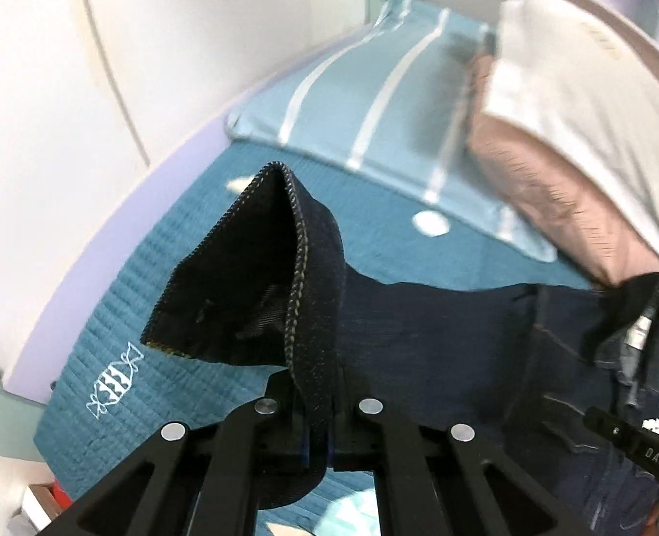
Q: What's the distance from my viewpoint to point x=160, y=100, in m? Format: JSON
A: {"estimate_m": 0.268}
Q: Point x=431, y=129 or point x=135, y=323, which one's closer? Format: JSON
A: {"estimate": "point x=135, y=323"}
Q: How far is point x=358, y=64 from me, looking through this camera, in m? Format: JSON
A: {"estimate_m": 0.354}
